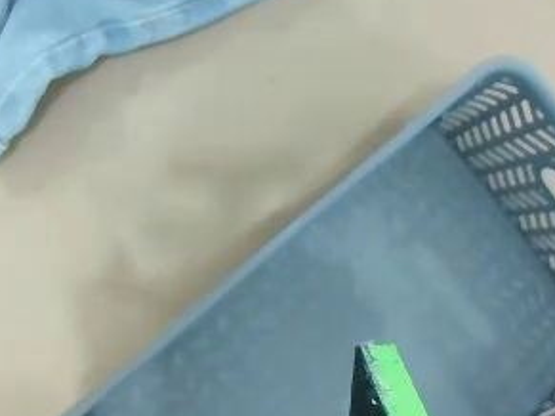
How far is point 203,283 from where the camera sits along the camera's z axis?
1.351 ft

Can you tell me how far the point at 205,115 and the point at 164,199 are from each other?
5.6 centimetres

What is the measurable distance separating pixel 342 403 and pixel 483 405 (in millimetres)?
94

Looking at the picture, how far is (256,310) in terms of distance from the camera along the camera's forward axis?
0.411 m

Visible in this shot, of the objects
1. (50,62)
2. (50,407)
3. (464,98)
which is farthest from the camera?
(50,407)

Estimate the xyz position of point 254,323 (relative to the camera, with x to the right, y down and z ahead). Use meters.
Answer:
(-0.014, 0.069, 0.411)

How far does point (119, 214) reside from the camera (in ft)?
1.339

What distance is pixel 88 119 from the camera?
408 millimetres

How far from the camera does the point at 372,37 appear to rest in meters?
0.429

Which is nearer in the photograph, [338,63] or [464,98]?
[464,98]

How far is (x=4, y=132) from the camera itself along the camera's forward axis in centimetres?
37.3

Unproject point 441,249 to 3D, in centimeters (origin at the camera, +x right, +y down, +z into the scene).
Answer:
(10.2, 2.6, 42.5)

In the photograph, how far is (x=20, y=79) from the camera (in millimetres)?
365

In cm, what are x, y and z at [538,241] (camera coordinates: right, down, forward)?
(16.5, 2.1, 41.7)

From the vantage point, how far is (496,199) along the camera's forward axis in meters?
0.428

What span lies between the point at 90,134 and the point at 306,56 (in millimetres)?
141

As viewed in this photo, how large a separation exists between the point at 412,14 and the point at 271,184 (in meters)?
0.144

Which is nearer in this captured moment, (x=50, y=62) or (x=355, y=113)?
(x=50, y=62)

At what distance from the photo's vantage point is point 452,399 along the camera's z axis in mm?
423

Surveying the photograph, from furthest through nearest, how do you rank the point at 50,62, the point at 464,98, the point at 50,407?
the point at 50,407
the point at 50,62
the point at 464,98

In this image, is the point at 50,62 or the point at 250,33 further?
the point at 250,33

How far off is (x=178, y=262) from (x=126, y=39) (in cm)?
13.6

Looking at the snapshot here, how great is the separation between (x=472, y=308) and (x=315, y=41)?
0.641 feet
